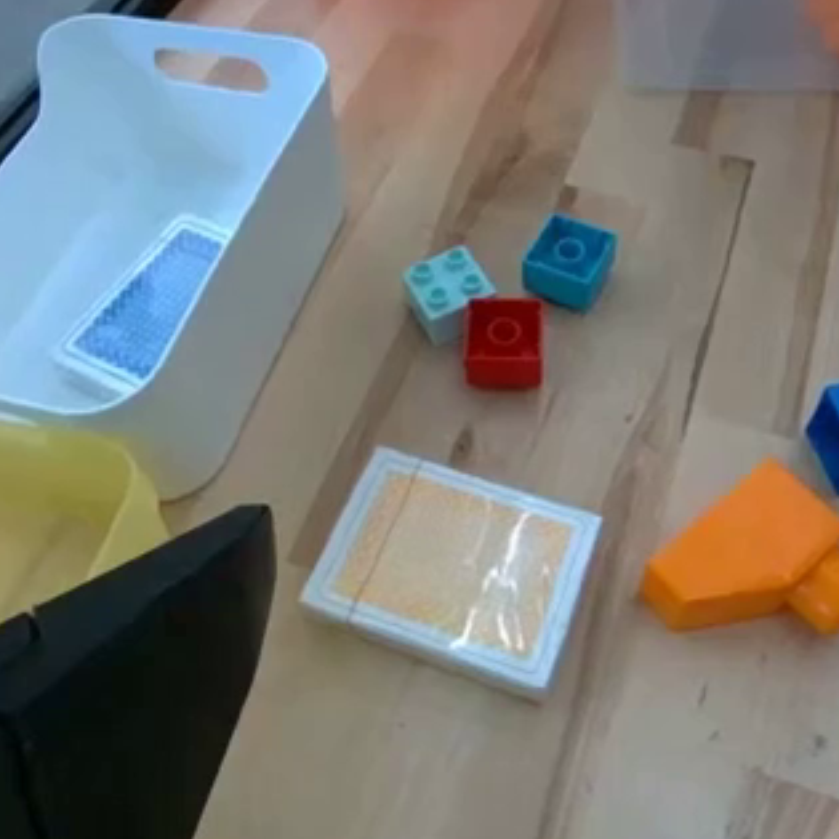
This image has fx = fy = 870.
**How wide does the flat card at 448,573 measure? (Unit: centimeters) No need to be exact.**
7 centimeters

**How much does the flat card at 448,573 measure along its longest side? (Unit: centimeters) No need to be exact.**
9 centimeters

